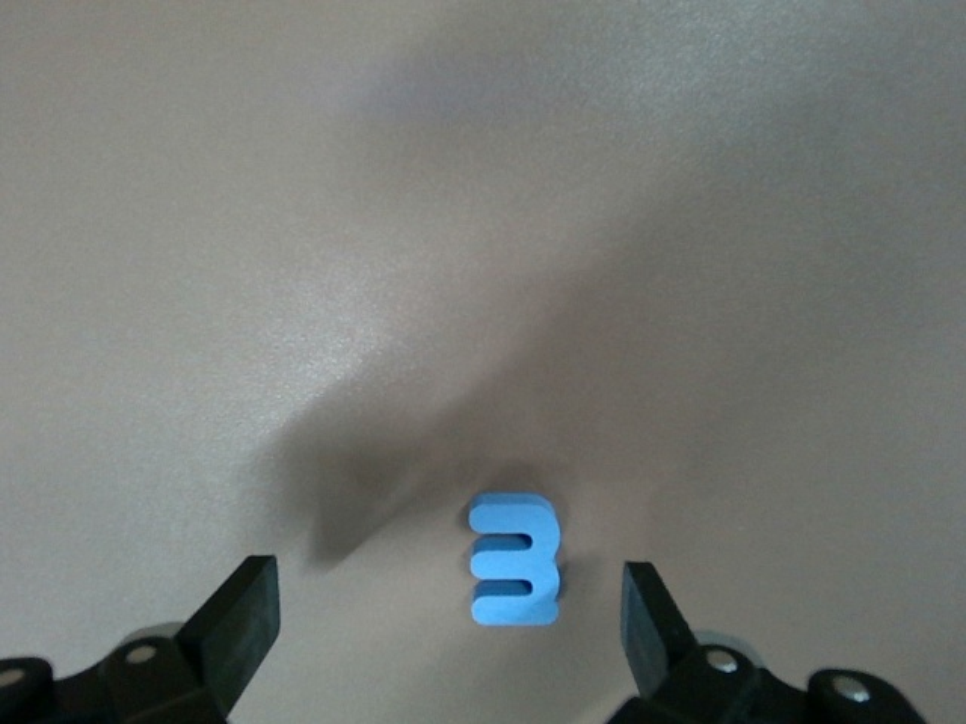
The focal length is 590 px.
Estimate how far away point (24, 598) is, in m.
0.170
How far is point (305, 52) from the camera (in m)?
0.141
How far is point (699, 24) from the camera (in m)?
0.139
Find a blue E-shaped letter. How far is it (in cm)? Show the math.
Position in the image: (515, 554)
Edges: (514, 493), (514, 625)
Size in pixels = 625 - 493 = 132 px
Real size ≈ 3.8 cm
Distance = focal length * real size / size in pixels = 590 * 3.8 / 132 = 17.0 cm
